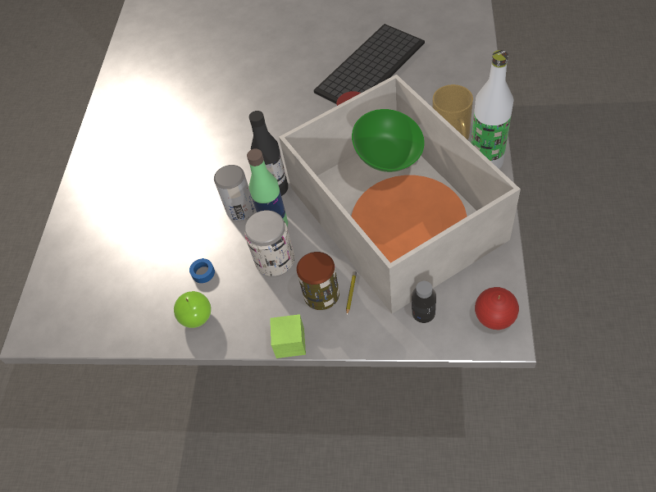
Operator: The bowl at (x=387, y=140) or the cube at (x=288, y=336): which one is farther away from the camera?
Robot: the bowl
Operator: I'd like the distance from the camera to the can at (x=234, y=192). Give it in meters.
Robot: roughly 1.4 m
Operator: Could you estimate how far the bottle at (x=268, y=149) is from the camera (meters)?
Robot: roughly 1.4 m
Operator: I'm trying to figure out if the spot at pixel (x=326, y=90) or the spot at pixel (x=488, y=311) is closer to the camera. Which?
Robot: the spot at pixel (x=488, y=311)
